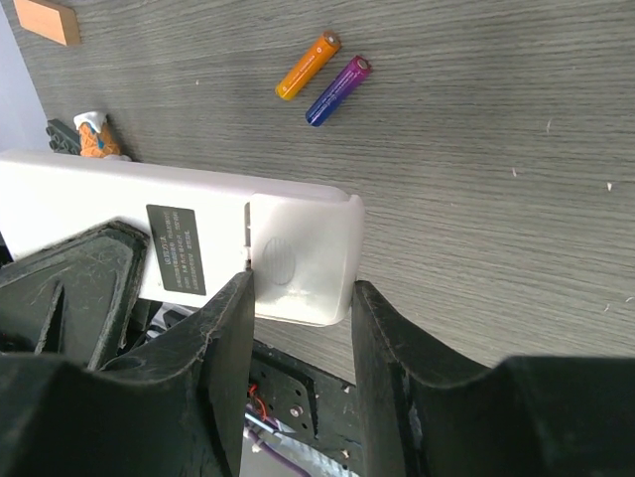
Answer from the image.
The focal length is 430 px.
Say the depth of point (101, 196). (Unit: cm)
=> 14.1cm
Could you estimate how far point (255, 199) is from the camera? (Unit: cm)
=> 13.4cm
Depth to point (424, 327), please. (Unit: cm)
=> 25.2cm
How much deeper does point (93, 168) sit in the image than point (209, 410)? (Unit: cm)
=> 6.3cm
What's the camera's distance to point (427, 153)? (Unit: cm)
=> 20.5cm
I'd like the distance from the camera to point (409, 30). (Unit: cm)
=> 18.5cm
Not the pixel distance, the real one: how far is point (427, 153) from point (101, 196)? (Unit: cm)
=> 14.2cm
